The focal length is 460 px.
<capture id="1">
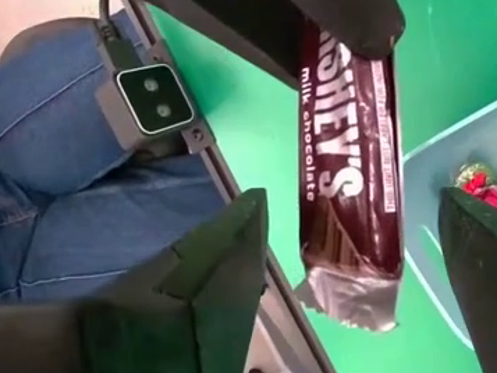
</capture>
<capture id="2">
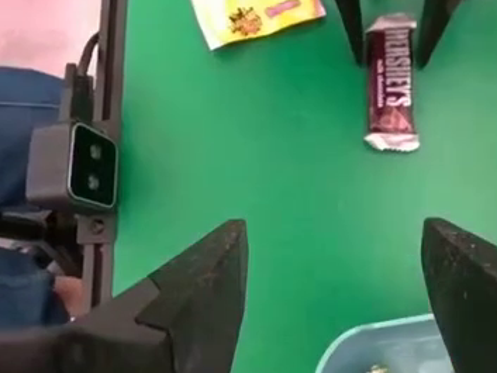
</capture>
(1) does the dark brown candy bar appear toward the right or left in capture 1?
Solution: right
